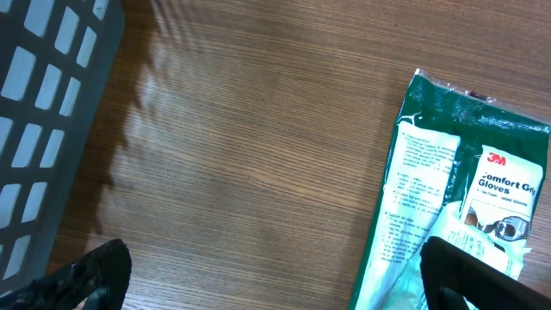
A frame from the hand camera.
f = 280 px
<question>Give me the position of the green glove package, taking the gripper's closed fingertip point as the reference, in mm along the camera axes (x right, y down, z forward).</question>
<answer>(161, -30, 136)</answer>
